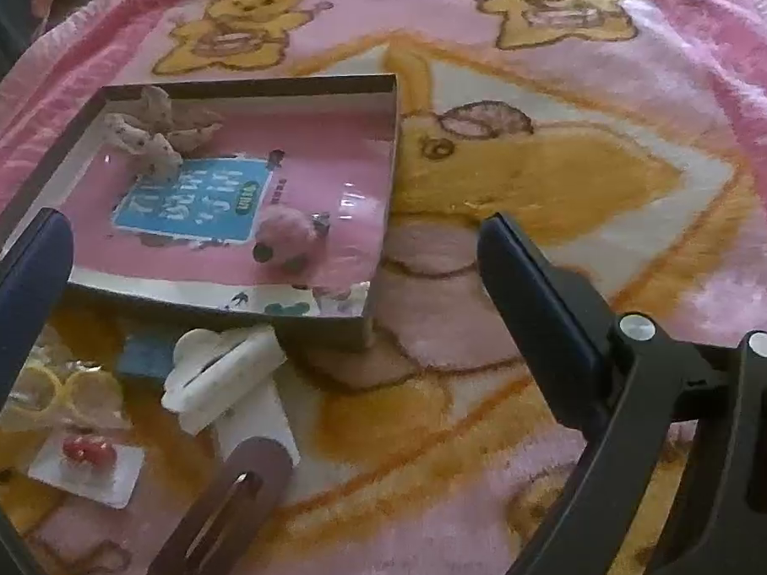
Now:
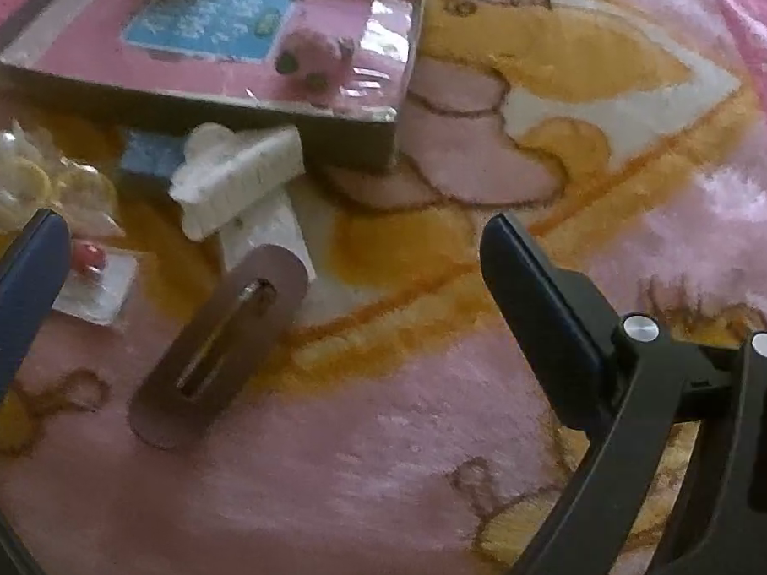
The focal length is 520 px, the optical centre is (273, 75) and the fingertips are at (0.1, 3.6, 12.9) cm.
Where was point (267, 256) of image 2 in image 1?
[255, 448]
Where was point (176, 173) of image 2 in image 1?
[168, 378]
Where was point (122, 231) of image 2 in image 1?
[128, 424]
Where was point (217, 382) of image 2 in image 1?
[215, 557]
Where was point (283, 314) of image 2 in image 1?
[272, 495]
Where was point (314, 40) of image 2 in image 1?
[287, 230]
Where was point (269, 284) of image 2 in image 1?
[257, 475]
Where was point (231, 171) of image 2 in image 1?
[214, 379]
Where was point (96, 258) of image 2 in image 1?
[108, 453]
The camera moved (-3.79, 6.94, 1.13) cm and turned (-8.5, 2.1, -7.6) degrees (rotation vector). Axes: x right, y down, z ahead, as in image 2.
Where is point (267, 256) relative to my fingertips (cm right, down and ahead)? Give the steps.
Same point in image 1: (255, 448)
Lens distortion: too large to triangulate
Estimated depth ≈ 22.2 cm
Right of the camera ≈ -0.3 cm
Down from the camera ≈ 8.0 cm
From the fingertips = (right, down, depth) - fingertips = (-0.3, 8.0, 22.2) - (0.1, 3.6, 12.9) = (-0.4, 4.4, 9.3) cm
Between the fingers? no
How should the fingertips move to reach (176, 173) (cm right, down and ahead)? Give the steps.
Same point in image 1: (168, 378)
Lens distortion: too large to triangulate
Estimated depth ≈ 25.2 cm
Right of the camera ≈ -4.8 cm
Down from the camera ≈ 4.9 cm
From the fingertips = (right, down, depth) - fingertips = (-4.8, 4.9, 25.2) - (0.1, 3.6, 12.9) = (-4.9, 1.3, 12.3) cm
Between the fingers? no
